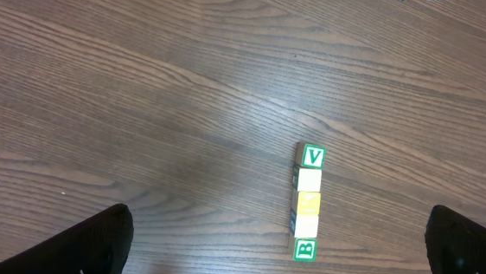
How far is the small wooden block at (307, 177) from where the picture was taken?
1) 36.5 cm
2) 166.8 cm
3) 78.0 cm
1)
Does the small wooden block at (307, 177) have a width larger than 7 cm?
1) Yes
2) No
2)
